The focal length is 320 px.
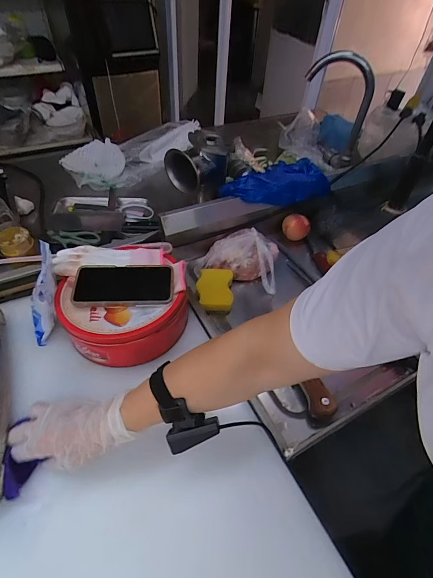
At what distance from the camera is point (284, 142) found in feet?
4.23

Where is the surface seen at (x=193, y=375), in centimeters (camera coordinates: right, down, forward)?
(-2.7, 10.3, 38.5)

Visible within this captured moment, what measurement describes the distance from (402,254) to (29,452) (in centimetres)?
48.8

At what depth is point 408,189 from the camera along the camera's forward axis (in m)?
0.95

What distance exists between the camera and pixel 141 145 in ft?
3.70

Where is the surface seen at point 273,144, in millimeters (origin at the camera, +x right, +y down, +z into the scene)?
(229, -577, 1285)

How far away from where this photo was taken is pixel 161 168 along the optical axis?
1.01 meters

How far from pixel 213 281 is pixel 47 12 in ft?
7.00

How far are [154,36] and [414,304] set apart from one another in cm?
254.2

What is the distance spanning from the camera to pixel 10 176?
38.28 inches

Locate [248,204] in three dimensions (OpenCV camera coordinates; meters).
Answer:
(0.074, -0.198, 0.756)

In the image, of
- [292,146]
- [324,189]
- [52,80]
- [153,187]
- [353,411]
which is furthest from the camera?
[52,80]

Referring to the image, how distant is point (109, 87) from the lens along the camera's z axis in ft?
6.47

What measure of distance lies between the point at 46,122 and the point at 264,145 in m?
1.33

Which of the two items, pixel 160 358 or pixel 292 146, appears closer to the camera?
pixel 160 358

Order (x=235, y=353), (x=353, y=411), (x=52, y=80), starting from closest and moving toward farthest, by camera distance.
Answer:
(x=235, y=353), (x=353, y=411), (x=52, y=80)

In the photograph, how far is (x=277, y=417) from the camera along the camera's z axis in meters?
0.52

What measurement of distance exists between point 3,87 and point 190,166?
1.76m

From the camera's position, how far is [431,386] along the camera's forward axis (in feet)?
0.75

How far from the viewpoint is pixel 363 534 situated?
76.8 cm

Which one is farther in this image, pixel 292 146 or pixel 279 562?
pixel 292 146

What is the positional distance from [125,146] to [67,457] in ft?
3.26
